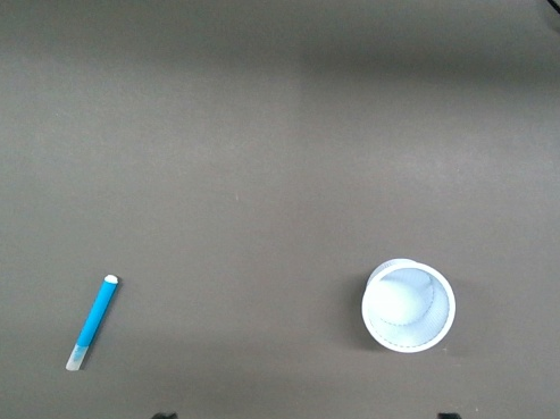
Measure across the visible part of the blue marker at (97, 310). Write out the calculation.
True size ~ 13.9 cm
Edge pixels: (71, 370), (114, 274)
Apparent size = sqrt((114 - 71)**2 + (370 - 274)**2) = 105 px
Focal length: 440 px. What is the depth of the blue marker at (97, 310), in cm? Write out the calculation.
Distance = focal length * true size / apparent size = 440 * 13.9 / 105 = 58.2 cm
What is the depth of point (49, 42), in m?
0.52
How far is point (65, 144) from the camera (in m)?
0.53
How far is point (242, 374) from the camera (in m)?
0.55
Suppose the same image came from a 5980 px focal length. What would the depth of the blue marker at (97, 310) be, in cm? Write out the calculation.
Distance = focal length * true size / apparent size = 5980 * 13.9 / 105 = 791.6 cm
